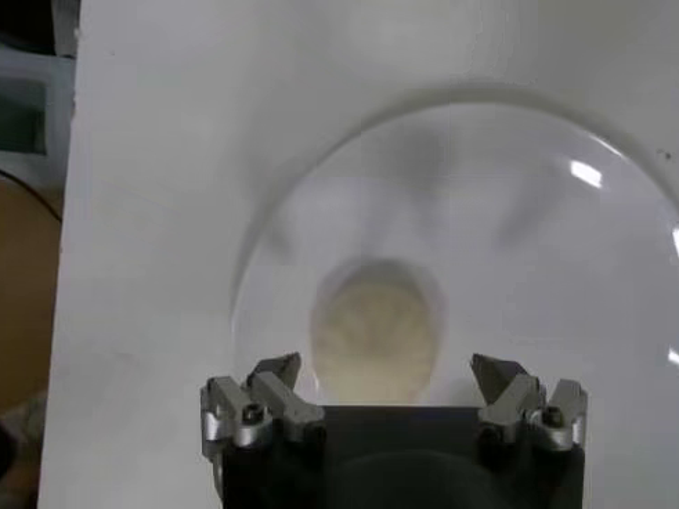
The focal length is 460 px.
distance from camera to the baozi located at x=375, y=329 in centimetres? ~29.2 cm
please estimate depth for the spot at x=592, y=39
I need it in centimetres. ~30.5 cm
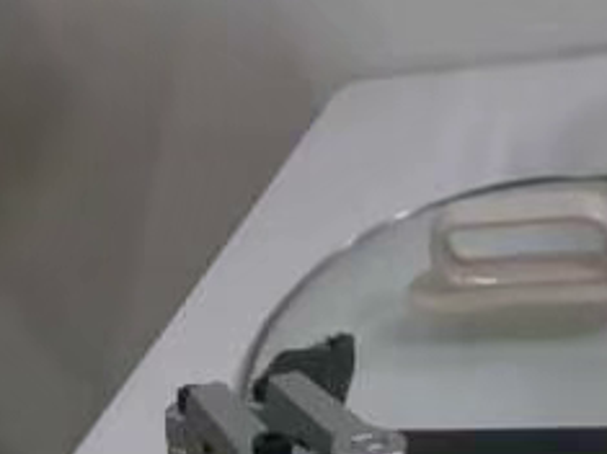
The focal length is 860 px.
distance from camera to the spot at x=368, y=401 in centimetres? ~39.6 cm
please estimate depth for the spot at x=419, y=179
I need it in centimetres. ~58.3 cm
